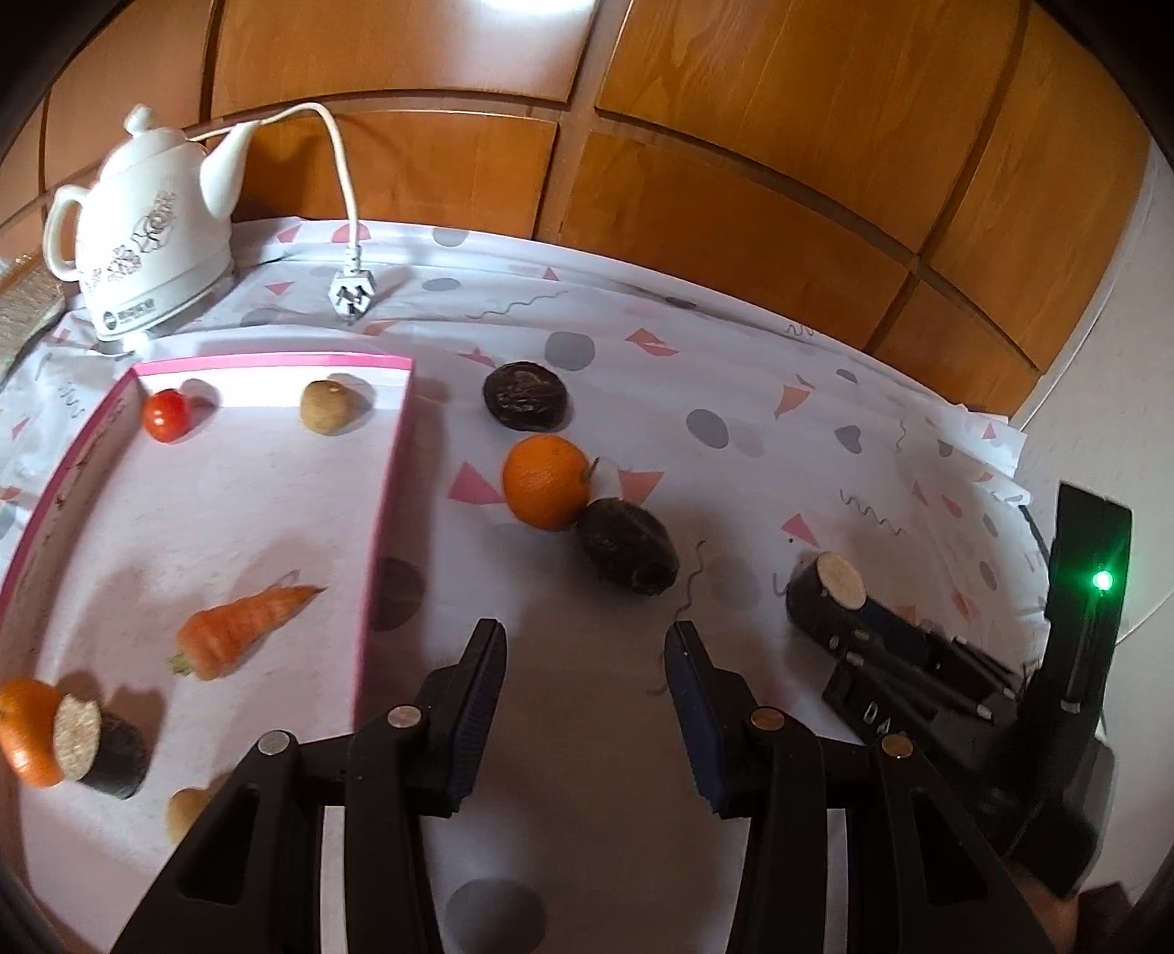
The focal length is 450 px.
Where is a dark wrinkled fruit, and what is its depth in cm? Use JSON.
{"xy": [625, 541], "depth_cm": 16.3}
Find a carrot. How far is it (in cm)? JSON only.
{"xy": [218, 634], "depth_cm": 10.5}
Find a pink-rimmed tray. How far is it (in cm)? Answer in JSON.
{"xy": [266, 521], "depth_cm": 15.2}
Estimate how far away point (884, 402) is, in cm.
40.1
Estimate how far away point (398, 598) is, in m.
0.15
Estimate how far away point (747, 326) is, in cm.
39.9
